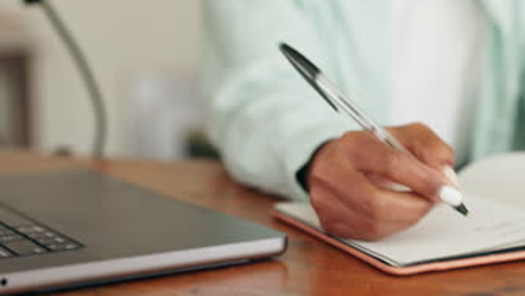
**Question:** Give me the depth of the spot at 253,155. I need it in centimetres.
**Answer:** 104.5 cm.

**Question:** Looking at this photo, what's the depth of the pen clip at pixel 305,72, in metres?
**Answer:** 0.796 m.

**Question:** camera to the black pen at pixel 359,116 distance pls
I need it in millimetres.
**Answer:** 786 mm.

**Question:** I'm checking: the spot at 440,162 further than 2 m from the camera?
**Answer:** No.

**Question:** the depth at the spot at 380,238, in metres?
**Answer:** 0.799 m.

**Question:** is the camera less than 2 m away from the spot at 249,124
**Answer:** Yes.

